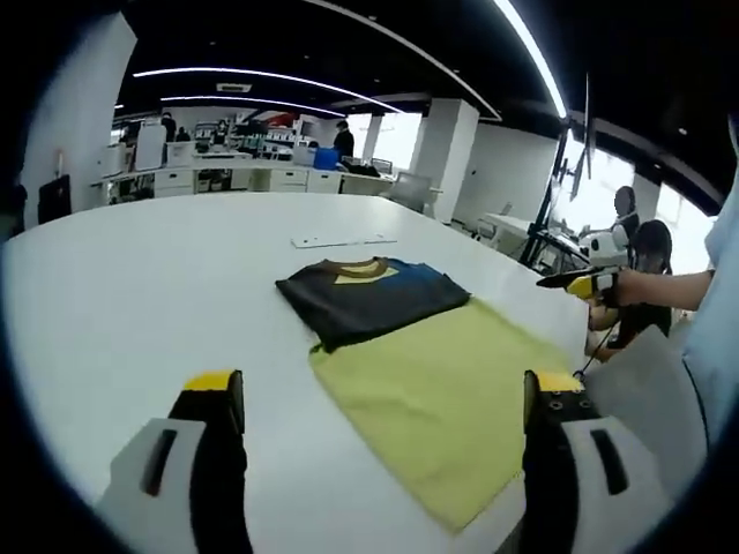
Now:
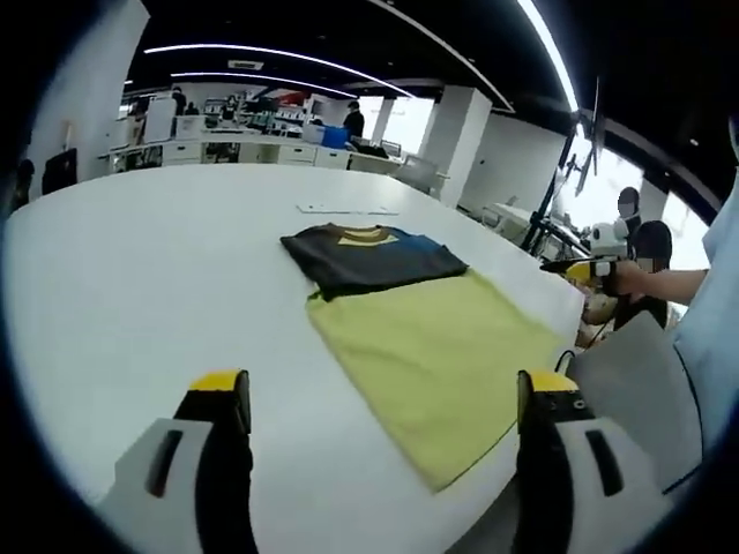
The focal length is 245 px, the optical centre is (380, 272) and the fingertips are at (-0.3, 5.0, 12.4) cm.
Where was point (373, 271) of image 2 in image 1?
[374, 313]
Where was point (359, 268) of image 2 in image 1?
[360, 311]
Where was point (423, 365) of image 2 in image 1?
[431, 411]
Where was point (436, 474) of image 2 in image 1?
[453, 519]
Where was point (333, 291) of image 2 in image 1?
[335, 342]
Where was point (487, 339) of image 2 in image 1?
[495, 373]
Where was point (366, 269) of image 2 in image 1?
[367, 311]
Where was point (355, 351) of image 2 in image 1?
[362, 406]
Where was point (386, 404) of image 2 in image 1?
[397, 457]
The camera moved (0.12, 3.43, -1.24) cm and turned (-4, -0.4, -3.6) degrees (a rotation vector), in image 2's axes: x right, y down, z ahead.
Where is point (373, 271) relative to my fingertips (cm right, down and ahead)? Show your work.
Same point in image 1: (374, 313)
Lens distortion: small
Corrected for the turn = (374, 313) rotated by (4, 0.4, 3.6) degrees = (374, 295)
Disparity in y = 295 − 271 = 24 px
Pixels from centre = 295 − 272 = 23 px
Depth = (focal length × move down − pixels from centre × move ahead) ÷ disparity = (245 × 3.43 − 23 × (-1.24)) ÷ 24 = (840.35 − (-28.52)) ÷ 24 = 868.87 ÷ 24 = 36.2 cm
Right of the camera ≈ -1.0 cm
Down from the camera ≈ 0.0 cm
From the fingertips = (right, down, depth) − fingertips = (-1.0, 0.0, 36.2) − (-0.3, 5.0, 12.4) = (-0.7, -5.0, 23.8) cm
Between the fingers? no
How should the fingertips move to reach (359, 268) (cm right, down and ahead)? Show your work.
Same point in image 1: (360, 311)
Lens distortion: small
Corrected for the turn = (360, 311) rotated by (4, 0.4, 3.6) degrees = (360, 292)
Disparity in y = 292 − 268 = 24 px
Pixels from centre = 292 − 272 = 20 px
Depth = (focal length × move down − pixels from centre × move ahead) ÷ disparity = (245 × 3.43 − 20 × (-1.24)) ÷ 24 = (840.35 − (-24.8)) ÷ 24 = 865.15 ÷ 24 = 36.0 cm
Right of the camera = (x − centre x) × depth ÷ focal length = (359 − 380) × 36.0 ÷ 245 = -3.1 cm
Down from the camera = (y − centre y) × depth ÷ focal length = (268 − 272) × 36.0 ÷ 245 = -0.6 cm
From the fingertips = (right, down, depth) − fingertips = (-3.1, -0.6, 36.0) − (-0.3, 5.0, 12.4) = (-2.8, -5.6, 23.6) cm
Between the fingers? no
